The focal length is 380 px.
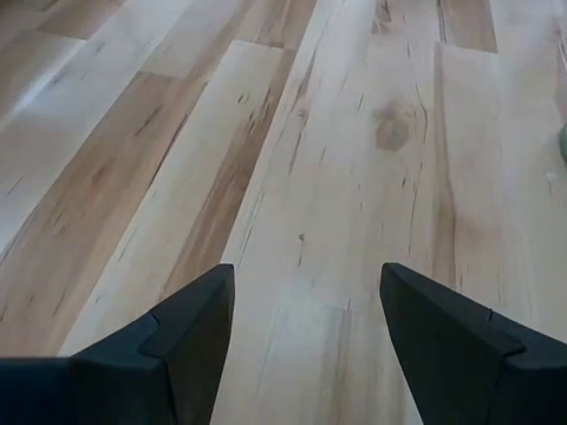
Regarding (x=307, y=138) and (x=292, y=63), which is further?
(x=292, y=63)

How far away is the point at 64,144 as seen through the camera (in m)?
0.19

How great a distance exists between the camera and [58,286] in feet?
0.48

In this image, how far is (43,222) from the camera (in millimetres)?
163

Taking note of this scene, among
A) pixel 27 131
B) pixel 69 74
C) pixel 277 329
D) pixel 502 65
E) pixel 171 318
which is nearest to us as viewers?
pixel 171 318

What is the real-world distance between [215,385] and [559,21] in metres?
0.36

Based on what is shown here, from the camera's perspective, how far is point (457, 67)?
249 mm

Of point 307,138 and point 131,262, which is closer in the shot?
point 131,262

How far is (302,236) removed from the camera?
168mm

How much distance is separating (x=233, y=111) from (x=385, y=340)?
0.14 meters

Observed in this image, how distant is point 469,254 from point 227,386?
11.5 cm

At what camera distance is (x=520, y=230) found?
0.18 m

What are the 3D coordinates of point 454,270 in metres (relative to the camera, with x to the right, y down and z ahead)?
(0.072, 0.025, 0.163)

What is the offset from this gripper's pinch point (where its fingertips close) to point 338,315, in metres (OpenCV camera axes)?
(0.013, 0.020, 0.039)

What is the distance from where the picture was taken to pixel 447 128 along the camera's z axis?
0.21 m

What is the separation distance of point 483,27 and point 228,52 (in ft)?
0.62

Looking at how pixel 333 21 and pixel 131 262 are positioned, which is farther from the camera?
pixel 333 21

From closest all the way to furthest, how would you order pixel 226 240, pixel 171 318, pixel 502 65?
pixel 171 318, pixel 226 240, pixel 502 65

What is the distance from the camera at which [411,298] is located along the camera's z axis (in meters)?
0.09

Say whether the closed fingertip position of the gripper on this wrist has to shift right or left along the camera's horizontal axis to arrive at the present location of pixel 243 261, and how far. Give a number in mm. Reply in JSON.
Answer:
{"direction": "left", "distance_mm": 25}

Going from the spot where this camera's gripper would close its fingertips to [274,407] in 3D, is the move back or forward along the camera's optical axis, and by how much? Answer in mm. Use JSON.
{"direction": "forward", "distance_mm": 19}

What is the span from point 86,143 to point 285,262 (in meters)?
0.12

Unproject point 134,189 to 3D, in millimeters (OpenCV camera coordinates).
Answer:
(-70, -11, 177)

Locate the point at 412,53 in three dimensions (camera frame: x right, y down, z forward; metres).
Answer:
(0.086, -0.106, 0.255)

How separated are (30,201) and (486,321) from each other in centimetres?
18.2

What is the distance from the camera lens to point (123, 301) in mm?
146

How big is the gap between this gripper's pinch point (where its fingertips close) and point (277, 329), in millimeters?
43
